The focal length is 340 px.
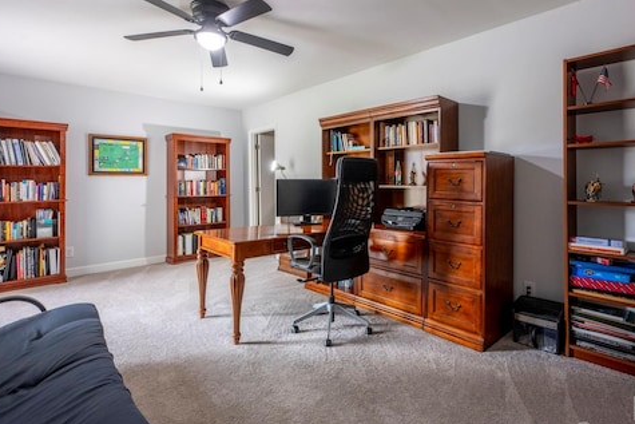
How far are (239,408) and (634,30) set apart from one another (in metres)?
3.42

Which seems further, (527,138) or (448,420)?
(527,138)

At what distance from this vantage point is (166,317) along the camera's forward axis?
3.23 m

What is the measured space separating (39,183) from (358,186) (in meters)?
4.01

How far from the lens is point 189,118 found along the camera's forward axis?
5.57 m

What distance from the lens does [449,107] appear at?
2.92 meters

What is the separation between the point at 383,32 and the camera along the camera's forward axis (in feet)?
9.48

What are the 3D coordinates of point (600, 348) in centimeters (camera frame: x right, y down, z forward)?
(185, 88, 215)

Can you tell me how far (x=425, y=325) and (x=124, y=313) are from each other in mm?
2701

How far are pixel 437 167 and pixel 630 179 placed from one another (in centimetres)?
128

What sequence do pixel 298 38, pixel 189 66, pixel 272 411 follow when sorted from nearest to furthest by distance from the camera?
pixel 272 411 → pixel 298 38 → pixel 189 66

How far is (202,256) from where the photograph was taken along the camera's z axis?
10.3ft

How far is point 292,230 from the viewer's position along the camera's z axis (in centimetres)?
321

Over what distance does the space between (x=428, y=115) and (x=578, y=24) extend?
4.30ft

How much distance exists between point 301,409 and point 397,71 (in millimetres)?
3214

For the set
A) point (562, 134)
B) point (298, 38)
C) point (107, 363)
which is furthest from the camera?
point (298, 38)

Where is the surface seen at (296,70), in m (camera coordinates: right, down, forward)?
(-0.24, -1.68, 3.96)

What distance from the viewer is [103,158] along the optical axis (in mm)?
4872

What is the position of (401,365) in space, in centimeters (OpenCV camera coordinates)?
(57, 101, 229)

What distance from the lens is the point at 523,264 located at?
2.71 m

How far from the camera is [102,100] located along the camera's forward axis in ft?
15.8

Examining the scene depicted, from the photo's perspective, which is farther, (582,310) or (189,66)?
(189,66)

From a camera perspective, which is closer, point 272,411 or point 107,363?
point 107,363
